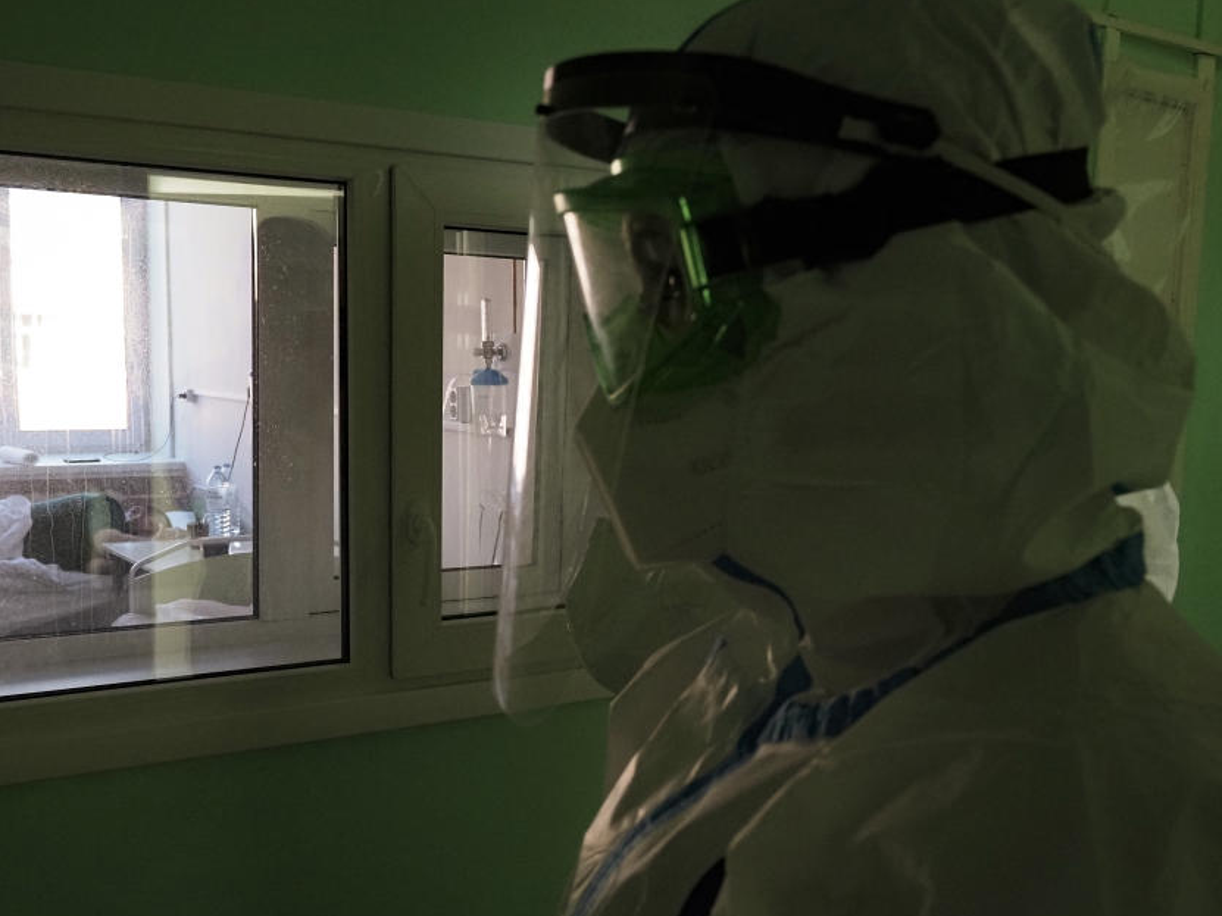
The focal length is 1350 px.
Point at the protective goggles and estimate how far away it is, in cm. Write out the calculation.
Location: (696, 215)
Endpoints: (537, 224), (1084, 153)
Size in the image = √((1084 - 537)² + (224 - 153)²) = 552 px
Physical size ≈ 23.4 cm
Distance from the camera = focal length · physical size / size in the image = 1350 · 23.4 / 552 = 57.2 cm
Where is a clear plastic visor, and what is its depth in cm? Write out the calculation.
Location: (574, 378)
Endpoints: (521, 709), (644, 140)
Size in the image = √((644 - 521)² + (709 - 140)²) = 582 px
Physical size ≈ 28.7 cm
Distance from the camera = focal length · physical size / size in the image = 1350 · 28.7 / 582 = 66.6 cm
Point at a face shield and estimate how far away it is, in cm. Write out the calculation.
Location: (675, 322)
Endpoints: (499, 697), (799, 75)
Size in the image = √((799 - 499)² + (697 - 75)²) = 691 px
Physical size ≈ 30.1 cm
Distance from the camera = focal length · physical size / size in the image = 1350 · 30.1 / 691 = 58.8 cm
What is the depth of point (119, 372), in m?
0.96
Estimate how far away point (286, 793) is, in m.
0.99
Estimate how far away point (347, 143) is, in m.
0.97
